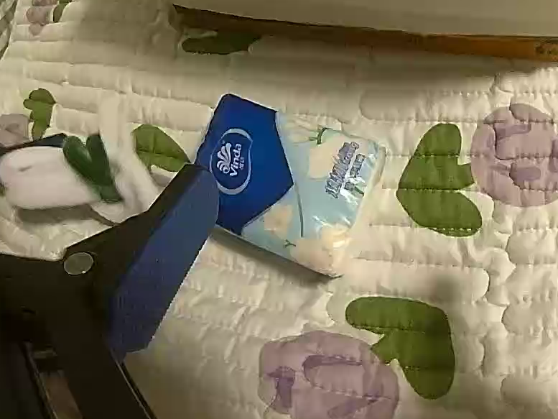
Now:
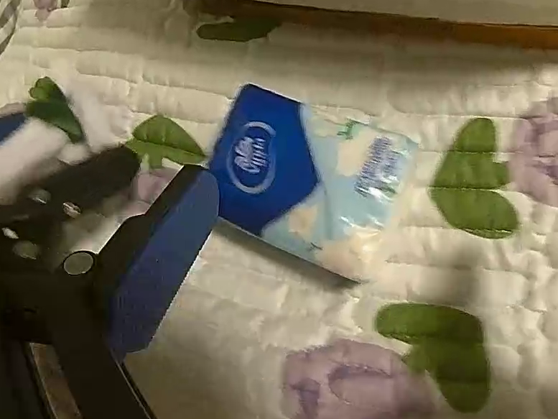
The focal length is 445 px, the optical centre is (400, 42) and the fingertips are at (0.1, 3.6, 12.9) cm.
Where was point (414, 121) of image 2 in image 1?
[382, 128]
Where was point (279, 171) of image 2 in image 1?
[256, 174]
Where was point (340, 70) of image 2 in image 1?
[314, 80]
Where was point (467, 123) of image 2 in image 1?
[432, 129]
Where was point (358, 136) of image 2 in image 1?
[328, 142]
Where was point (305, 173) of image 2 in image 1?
[281, 175]
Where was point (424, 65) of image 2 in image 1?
[394, 74]
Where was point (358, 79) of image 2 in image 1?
[331, 88]
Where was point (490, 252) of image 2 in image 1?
[455, 249]
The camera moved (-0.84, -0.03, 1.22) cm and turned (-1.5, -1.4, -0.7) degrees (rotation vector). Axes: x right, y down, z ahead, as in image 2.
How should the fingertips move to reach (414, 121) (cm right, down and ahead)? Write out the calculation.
Match in image 1: (382, 128)
Lens distortion: small
Without the rotation = (382, 128) rotated by (1.5, 1.4, 0.7) degrees = (392, 116)
Disparity in x = 392 - 414 = -22 px
Pixels from centre = 392 - 400 = -8 px
Depth = (focal length × move right - pixels from centre × move ahead) / disparity = (445 × (-0.84) - (-8) × 1.22) / (-22) = (-373.8 - (-9.76)) / (-22) = -364.04 / (-22) = 16.5 cm
Right of the camera = (x - centre x) × depth / focal length = (414 - 400) × 16.5 / 445 = 0.5 cm
Down from the camera = (y - centre y) × depth / focal length = (121 - 42) × 16.5 / 445 = 2.9 cm
From the fingertips = (right, down, depth) - fingertips = (0.5, 2.9, 16.5) - (0.1, 3.6, 12.9) = (0.4, -0.7, 3.6) cm
If I closed now, would that point be between the fingertips? no
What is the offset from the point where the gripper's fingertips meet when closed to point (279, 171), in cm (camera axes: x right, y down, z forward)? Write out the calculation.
Match in image 1: (256, 174)
Lens distortion: too large to triangulate
Estimated depth ≈ 14.4 cm
Right of the camera ≈ -4.1 cm
Down from the camera ≈ 4.4 cm
From the fingertips = (right, down, depth) - fingertips = (-4.1, 4.4, 14.4) - (0.1, 3.6, 12.9) = (-4.2, 0.8, 1.5) cm
If I closed now, would that point be between the fingertips? maybe
